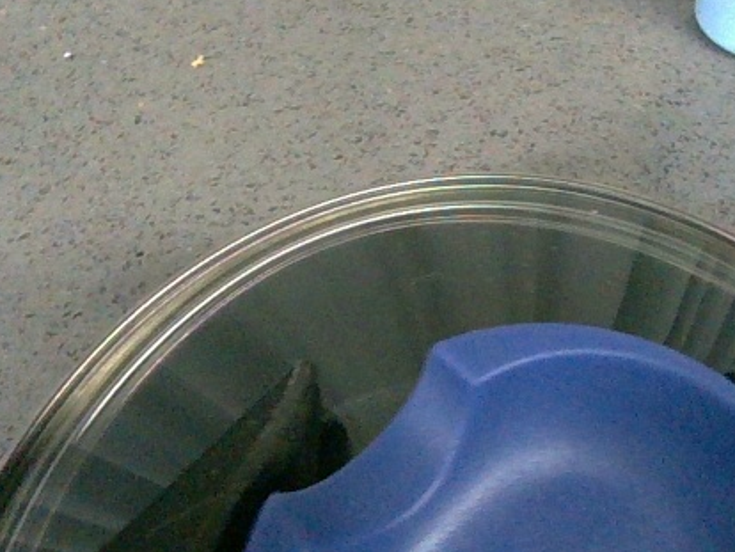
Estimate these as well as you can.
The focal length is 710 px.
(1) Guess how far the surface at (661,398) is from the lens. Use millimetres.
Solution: About 69 millimetres
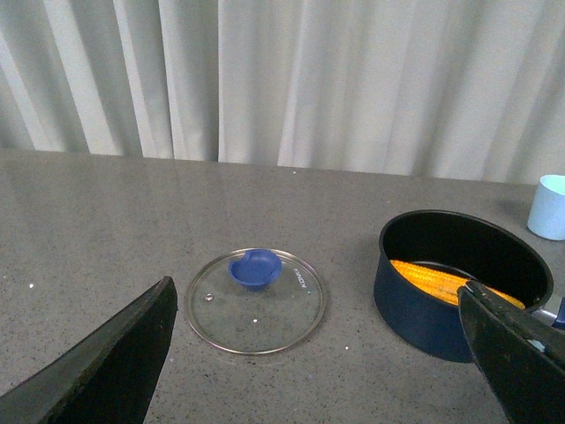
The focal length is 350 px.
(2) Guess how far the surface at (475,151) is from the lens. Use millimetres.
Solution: About 678 millimetres
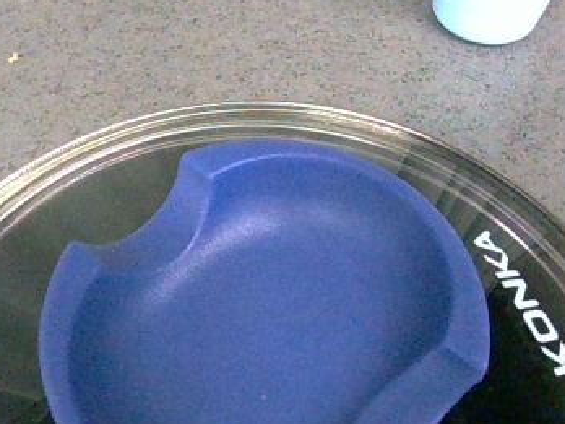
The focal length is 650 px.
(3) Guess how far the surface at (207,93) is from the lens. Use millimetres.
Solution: About 312 millimetres
